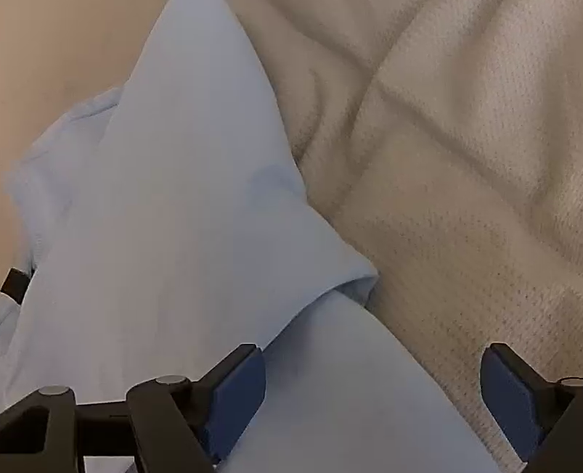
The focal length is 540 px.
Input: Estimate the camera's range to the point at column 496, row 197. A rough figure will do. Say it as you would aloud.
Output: nineteen centimetres
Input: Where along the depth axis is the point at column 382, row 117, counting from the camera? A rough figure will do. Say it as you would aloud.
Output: twenty-four centimetres
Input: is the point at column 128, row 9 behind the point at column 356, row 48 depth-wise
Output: yes
